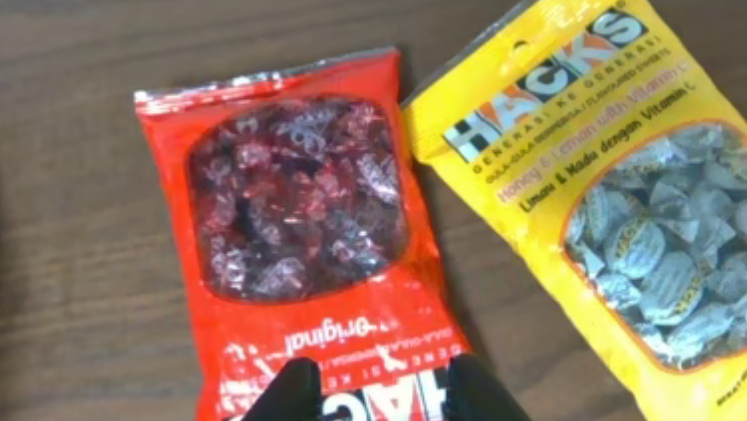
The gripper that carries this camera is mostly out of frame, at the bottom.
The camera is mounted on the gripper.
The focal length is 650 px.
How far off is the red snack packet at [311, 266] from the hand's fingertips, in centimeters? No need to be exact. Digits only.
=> 14
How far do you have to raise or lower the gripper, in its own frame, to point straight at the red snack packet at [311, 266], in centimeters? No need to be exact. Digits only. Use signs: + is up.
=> -6
